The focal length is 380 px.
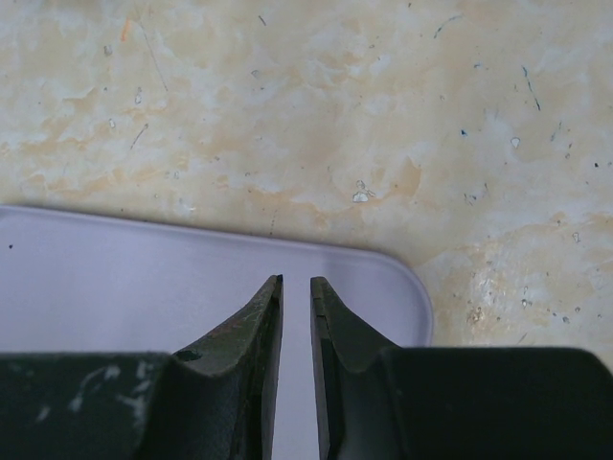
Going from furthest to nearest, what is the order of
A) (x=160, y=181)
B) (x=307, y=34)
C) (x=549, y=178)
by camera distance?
1. (x=160, y=181)
2. (x=307, y=34)
3. (x=549, y=178)

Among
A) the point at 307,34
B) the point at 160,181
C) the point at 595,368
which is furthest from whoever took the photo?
the point at 160,181

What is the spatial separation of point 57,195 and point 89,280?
0.202 feet

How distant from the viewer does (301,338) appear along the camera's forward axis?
21.5 centimetres

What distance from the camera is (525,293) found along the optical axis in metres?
0.192

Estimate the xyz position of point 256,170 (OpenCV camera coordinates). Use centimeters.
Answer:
(-2.9, -3.7, 22.1)

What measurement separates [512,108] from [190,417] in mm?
210

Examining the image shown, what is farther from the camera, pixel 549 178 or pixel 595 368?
pixel 549 178

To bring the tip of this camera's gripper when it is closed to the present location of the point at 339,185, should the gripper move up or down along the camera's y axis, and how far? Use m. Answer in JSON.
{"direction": "up", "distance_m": 0.047}

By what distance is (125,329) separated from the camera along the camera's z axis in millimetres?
239

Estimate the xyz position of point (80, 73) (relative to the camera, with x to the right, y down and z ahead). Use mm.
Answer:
(-149, -105, 245)

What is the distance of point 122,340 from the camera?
23.9cm

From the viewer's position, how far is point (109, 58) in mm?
240

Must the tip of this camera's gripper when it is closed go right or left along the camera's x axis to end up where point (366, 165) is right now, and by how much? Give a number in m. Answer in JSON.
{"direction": "right", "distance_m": 0.037}

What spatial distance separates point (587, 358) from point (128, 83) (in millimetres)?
268

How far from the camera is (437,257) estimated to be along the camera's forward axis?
201mm

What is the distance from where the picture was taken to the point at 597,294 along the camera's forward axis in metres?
0.185

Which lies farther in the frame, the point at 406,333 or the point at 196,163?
the point at 196,163

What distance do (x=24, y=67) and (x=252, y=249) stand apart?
20.5cm

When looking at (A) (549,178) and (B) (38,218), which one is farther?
(B) (38,218)

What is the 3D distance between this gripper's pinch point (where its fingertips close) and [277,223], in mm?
76

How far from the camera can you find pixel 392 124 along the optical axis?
20.4cm

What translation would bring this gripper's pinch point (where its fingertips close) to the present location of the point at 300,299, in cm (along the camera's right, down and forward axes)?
(0.0, 1.8, 6.6)

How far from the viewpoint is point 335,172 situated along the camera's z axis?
211 mm

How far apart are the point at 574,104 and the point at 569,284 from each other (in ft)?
0.295

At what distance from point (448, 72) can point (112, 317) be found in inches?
9.78

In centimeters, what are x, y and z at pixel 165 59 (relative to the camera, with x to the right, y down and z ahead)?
(-8.8, -10.8, 23.2)
